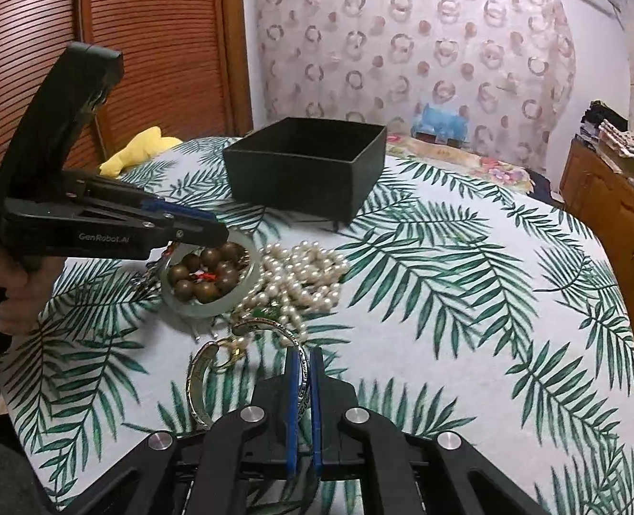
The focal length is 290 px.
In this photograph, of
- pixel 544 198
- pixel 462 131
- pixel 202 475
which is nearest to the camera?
pixel 202 475

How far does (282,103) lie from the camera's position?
85.19 inches

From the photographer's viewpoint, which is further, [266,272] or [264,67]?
[264,67]

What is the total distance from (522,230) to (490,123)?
1910 millimetres

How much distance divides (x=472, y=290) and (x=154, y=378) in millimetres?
217

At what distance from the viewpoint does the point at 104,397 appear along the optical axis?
0.423 ft

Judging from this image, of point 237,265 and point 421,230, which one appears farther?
point 421,230

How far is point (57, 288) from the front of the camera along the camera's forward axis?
20.4 centimetres

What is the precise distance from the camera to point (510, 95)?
56.11 inches

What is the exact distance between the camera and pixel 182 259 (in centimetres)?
18.9

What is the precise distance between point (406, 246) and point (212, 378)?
0.560ft

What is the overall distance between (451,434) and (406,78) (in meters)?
2.177

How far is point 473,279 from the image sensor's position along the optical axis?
196mm

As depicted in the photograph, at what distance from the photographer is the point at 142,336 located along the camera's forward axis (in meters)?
0.166

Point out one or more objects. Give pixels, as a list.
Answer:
- gold ring [229,352]
- silver cuff bracelet [253,368]

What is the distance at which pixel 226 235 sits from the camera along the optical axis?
19.4 cm

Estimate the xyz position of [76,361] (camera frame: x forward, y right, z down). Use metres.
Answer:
(0.146, -0.170, 0.069)

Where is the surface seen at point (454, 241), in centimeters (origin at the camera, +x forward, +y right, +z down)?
(23.1, 11.7, -1.6)
